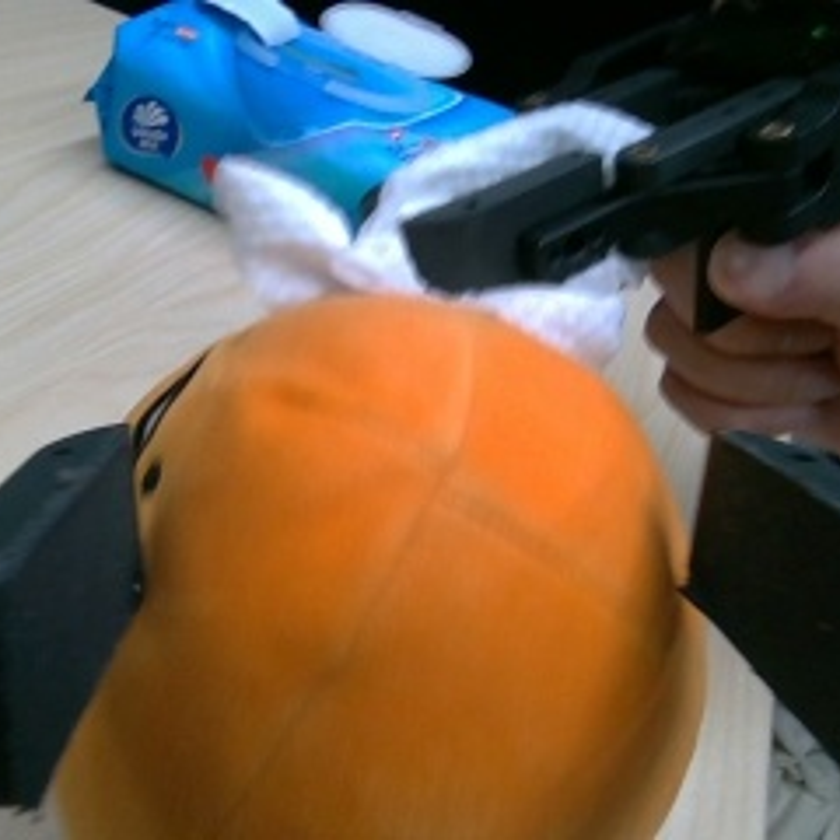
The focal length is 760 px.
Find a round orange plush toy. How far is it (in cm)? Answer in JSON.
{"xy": [407, 666], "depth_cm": 8.1}
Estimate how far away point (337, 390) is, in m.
0.090
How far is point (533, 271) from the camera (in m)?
0.135
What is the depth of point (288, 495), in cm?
8.7
